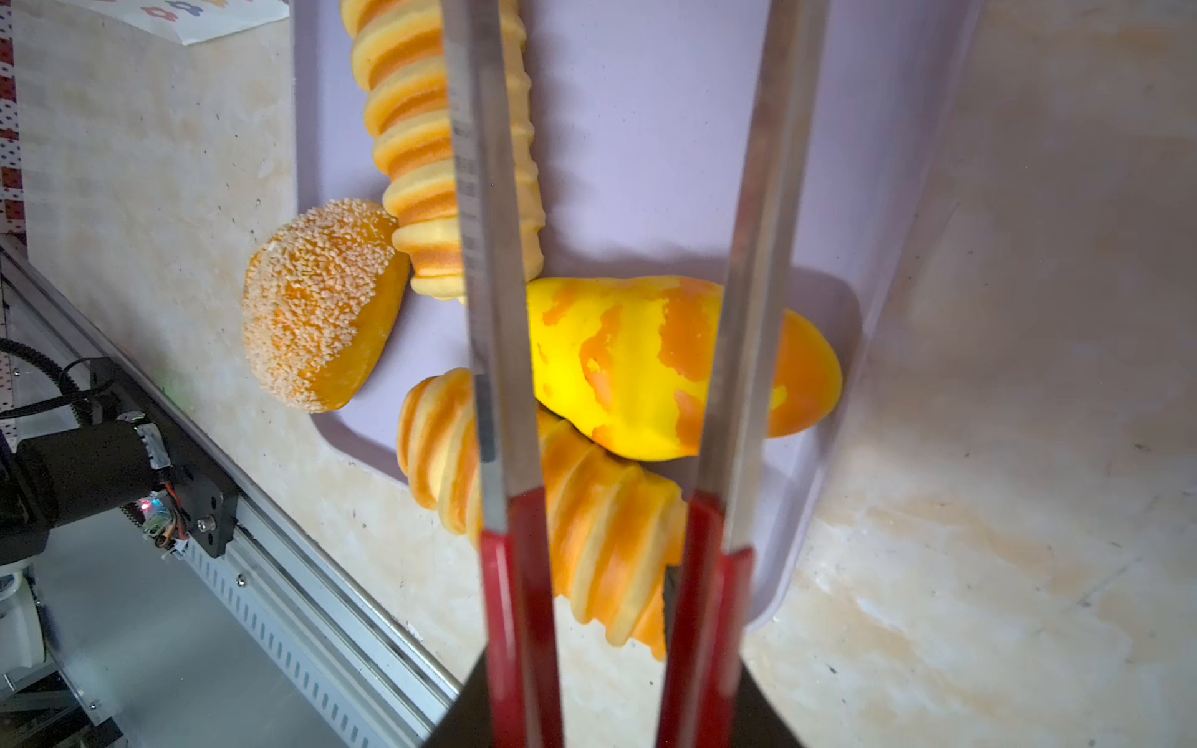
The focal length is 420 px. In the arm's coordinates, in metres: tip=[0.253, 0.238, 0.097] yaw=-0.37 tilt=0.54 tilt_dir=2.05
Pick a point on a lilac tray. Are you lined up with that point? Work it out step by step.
Lilac tray: pixel (642, 71)
Spot straight below the gripper: (658, 516)
Error right in the picture: about -0.017 m
Error up in the picture: about 0.140 m
Picture right, in the arm's axes = (cos(yaw), sin(yaw)) = (cos(-0.37), sin(-0.37)) = (0.932, -0.362)
Picture up, in the arm's axes = (-sin(yaw), cos(yaw)) = (0.362, 0.932)
Move = error right * picture right + error up * picture up = -0.017 * (0.932, -0.362) + 0.140 * (0.362, 0.932) = (0.035, 0.137) m
Target = tip + move = (0.253, 0.238) + (0.035, 0.137) = (0.288, 0.375) m
Distance to move = sqrt(0.035^2 + 0.137^2) = 0.141 m
Lined up (within 0.02 m)? 0.141 >= 0.02, so no
